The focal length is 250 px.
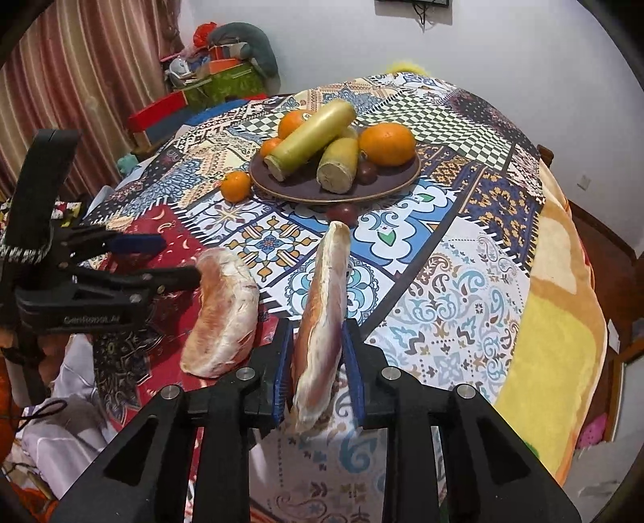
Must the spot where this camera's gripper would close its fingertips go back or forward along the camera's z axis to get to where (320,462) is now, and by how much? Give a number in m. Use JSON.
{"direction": "back", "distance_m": 0.038}

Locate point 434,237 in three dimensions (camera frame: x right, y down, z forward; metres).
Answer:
(0.095, -0.023, 0.180)

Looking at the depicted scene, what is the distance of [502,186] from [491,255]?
13.3 cm

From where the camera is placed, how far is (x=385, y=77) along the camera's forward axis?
455mm

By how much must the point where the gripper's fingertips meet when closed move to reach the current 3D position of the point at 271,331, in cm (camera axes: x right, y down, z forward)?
(-2.7, 0.3, 1.7)

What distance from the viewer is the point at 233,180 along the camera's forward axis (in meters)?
0.228

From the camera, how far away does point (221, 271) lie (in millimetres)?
152

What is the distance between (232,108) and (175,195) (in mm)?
906

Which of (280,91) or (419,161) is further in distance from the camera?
(280,91)

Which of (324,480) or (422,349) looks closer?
(324,480)

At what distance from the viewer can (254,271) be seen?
178 mm

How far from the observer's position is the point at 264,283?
0.559 feet

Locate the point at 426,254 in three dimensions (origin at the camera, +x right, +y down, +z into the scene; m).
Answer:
(0.082, -0.009, 0.172)

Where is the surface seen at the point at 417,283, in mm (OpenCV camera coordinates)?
(70, 12, 159)

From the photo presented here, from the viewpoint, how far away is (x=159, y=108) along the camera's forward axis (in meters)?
0.787

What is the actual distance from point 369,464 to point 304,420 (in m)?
0.046

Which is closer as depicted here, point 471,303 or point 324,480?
point 324,480

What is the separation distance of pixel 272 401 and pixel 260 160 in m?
0.273

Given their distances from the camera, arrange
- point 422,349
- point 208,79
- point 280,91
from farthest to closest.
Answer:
point 280,91 > point 208,79 > point 422,349

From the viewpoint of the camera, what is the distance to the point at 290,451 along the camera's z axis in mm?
95

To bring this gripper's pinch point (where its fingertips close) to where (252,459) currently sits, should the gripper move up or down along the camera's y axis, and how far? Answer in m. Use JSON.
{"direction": "down", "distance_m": 0.059}

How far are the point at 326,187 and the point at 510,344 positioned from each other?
20.7cm

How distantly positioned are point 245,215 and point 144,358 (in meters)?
0.151

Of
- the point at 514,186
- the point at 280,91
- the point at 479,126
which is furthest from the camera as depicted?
the point at 280,91

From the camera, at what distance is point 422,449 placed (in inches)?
1.76

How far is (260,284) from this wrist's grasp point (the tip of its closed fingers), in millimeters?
61

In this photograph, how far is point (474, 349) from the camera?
0.418ft
